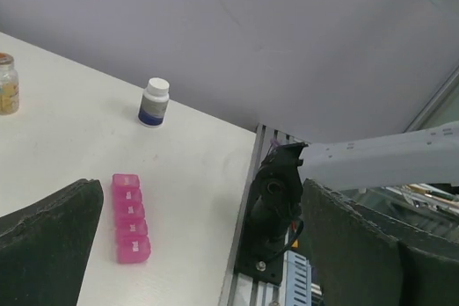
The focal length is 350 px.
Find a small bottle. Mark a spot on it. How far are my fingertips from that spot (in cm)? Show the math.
Where the fingertips would meet: pixel (199, 187), depth ≈ 14.9 cm
Small bottle: pixel (0, 76), depth ≈ 54.4 cm
Ahead = object depth - fingertip depth = 54.4 - 14.9 = 39.5 cm
Right of the fingertips ≈ -31.6 cm
Down from the fingertips ≈ -12.9 cm
Total distance = √(ahead² + right² + down²) = √(39.5² + (-31.6)² + (-12.9)²) = 52.2 cm
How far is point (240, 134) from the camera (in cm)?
74.7
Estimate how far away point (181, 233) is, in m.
0.50
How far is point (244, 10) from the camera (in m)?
0.68
